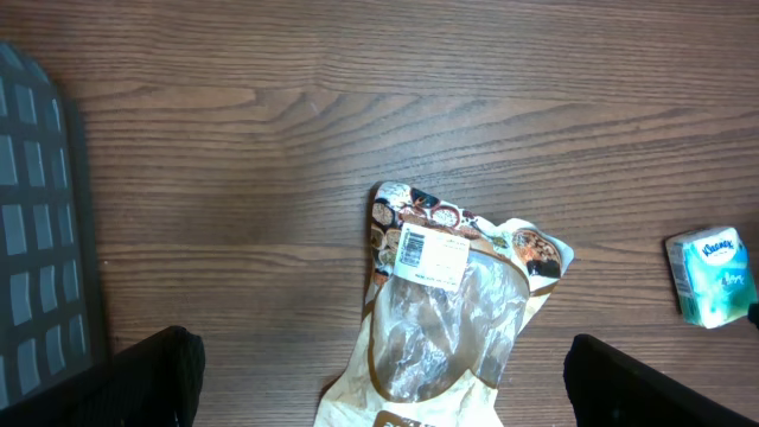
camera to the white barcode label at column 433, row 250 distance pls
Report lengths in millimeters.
271 mm

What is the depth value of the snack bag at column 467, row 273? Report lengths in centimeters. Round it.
27 cm

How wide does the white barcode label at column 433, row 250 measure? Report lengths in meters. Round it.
0.05 m

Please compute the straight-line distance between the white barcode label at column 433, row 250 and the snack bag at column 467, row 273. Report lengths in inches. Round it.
1 in

